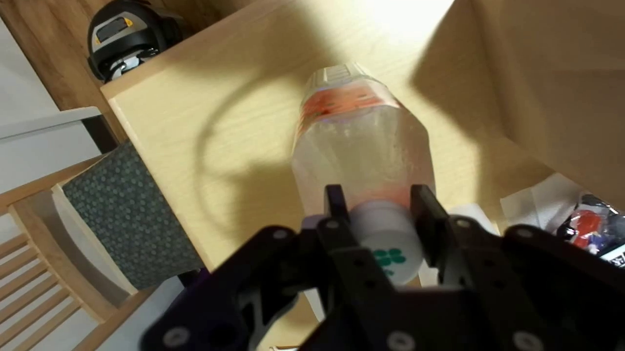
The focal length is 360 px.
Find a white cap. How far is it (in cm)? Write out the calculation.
Position in the image: (383, 225)
Edge pixels: (364, 203), (418, 269)
Size in the image = √((418 − 364)² + (269 − 203)²) = 85 px
Physical size ≈ 3.7 cm
Distance = focal length × physical size / size in the image = 360 × 3.7 / 85 = 15.7 cm
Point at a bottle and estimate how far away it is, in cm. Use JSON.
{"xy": [361, 146], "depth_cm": 18.0}
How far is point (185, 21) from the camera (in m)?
1.217
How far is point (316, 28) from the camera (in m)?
0.490
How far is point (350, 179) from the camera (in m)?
0.177
